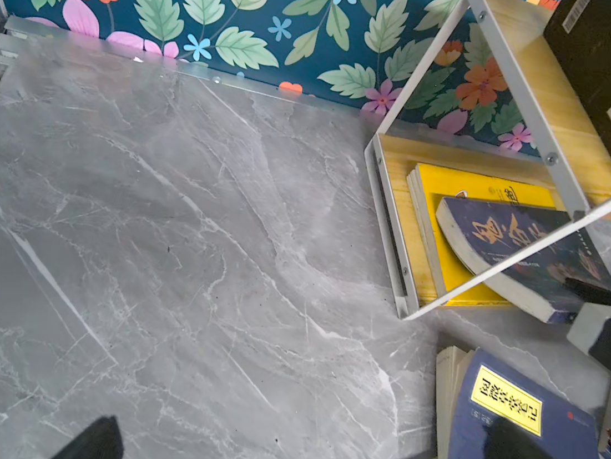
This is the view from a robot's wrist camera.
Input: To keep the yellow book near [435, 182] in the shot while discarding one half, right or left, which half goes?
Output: left
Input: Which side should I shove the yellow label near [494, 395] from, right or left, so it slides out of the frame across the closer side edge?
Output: left
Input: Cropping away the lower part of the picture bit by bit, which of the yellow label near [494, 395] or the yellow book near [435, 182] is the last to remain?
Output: the yellow book
